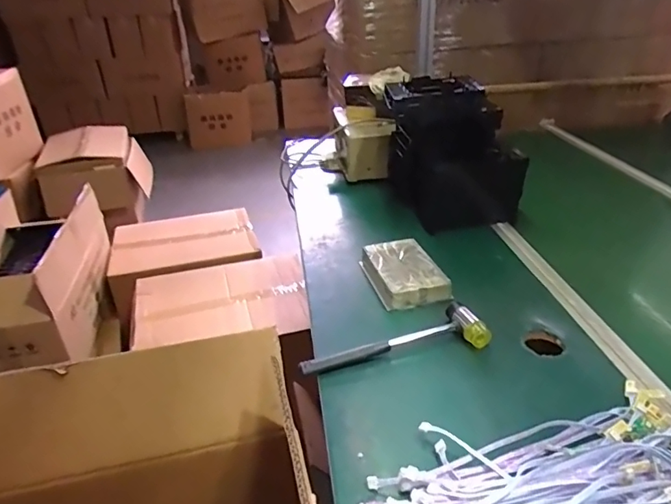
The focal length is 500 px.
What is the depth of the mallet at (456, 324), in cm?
70.6
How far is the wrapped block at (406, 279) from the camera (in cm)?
87.0
